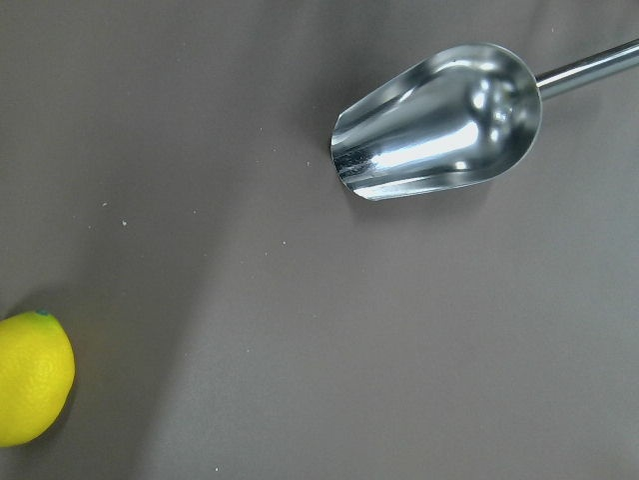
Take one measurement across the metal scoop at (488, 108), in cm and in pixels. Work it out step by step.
Physical span ~ 9.2 cm
Endpoints: (457, 46), (516, 163)
Span in pixels = sqrt((516 - 457)**2 + (163 - 46)**2) = 131 px
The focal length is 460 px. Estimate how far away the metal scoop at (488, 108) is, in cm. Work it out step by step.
Depth = focal length * physical span / span in pixels = 460 * 9.2 / 131 = 32.3 cm
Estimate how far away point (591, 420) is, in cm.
37.5
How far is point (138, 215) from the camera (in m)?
0.337
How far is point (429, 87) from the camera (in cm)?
33.1
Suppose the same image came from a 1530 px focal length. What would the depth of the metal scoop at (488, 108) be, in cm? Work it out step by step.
Depth = focal length * physical span / span in pixels = 1530 * 9.2 / 131 = 107.5 cm
